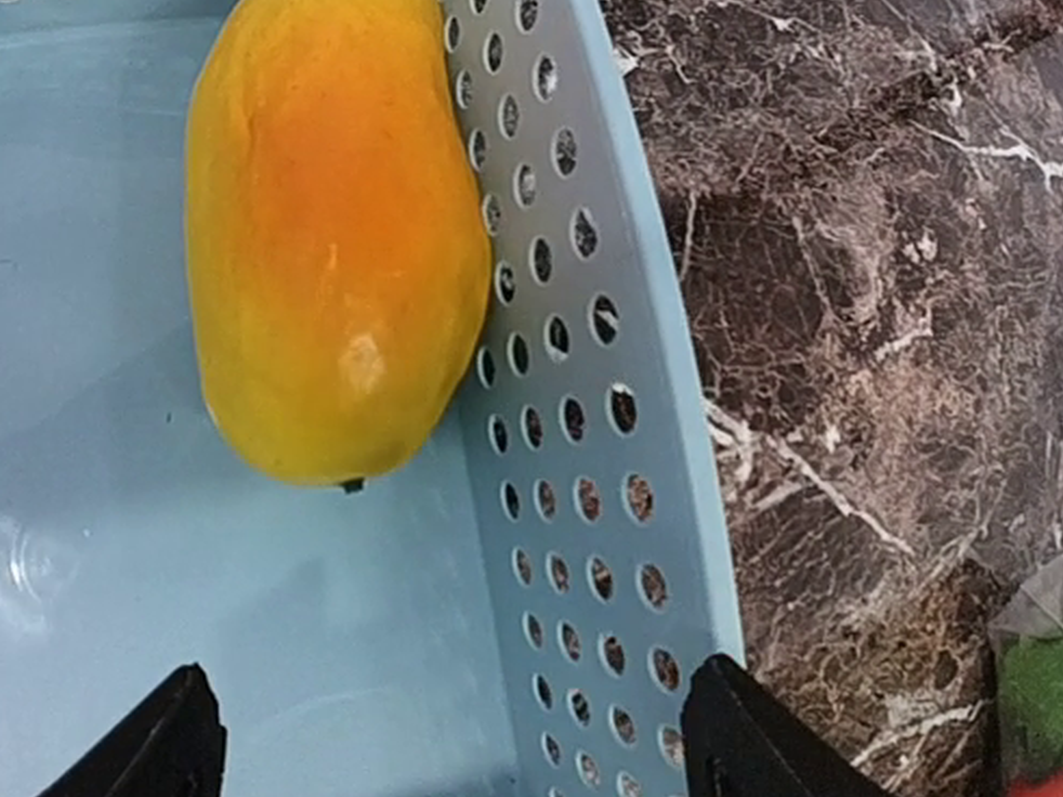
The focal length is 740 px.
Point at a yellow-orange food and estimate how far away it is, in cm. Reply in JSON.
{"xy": [338, 211], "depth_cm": 12.6}
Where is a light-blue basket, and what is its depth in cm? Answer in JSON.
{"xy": [587, 332], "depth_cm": 12.6}
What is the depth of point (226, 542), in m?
0.16
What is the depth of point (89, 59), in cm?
17.1
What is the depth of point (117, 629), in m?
0.14
